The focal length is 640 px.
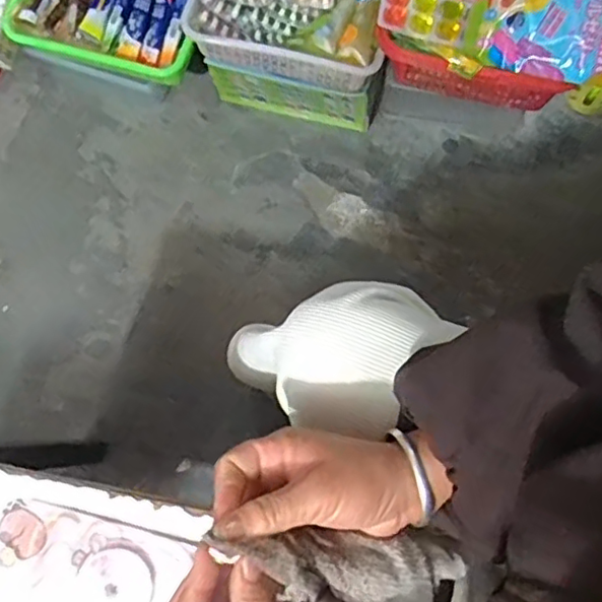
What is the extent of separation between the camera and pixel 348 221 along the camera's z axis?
3.148ft

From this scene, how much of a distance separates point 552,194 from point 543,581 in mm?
819

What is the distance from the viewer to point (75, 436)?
92.3 cm

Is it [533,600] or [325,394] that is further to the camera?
[325,394]

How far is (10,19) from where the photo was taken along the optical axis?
922 mm

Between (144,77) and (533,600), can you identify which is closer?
(533,600)

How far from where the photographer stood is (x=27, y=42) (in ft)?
3.034

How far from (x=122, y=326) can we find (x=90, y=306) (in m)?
0.057

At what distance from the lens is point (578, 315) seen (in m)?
0.373

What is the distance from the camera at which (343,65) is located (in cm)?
84.0

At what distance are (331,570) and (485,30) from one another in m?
0.665

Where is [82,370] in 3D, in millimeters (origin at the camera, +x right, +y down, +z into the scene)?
(-313, 99, 943)

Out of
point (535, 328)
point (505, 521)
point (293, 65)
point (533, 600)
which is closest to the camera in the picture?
point (533, 600)

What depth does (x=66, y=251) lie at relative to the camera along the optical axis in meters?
0.978

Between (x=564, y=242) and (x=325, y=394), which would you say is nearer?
(x=325, y=394)

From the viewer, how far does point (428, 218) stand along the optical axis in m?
0.939

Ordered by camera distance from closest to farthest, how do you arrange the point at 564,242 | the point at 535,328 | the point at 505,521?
the point at 505,521 < the point at 535,328 < the point at 564,242

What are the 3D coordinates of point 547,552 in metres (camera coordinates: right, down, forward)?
(0.100, 0.102, 0.257)

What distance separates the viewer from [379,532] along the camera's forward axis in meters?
0.378

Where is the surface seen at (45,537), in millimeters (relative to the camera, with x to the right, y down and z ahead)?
(-182, 169, 471)

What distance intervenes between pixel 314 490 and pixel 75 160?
0.816m

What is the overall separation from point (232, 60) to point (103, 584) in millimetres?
687

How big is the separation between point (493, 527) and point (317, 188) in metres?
0.700
